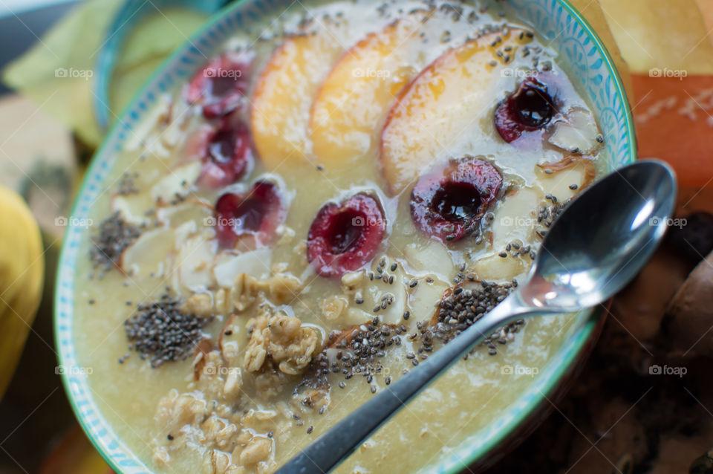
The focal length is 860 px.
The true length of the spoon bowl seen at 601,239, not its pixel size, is 4 cm.
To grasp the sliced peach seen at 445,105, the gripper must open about 2 cm.
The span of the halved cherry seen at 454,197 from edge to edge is 2 cm.
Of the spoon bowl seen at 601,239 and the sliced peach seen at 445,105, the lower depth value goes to the spoon bowl.
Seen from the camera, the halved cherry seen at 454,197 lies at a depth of 21 cm.
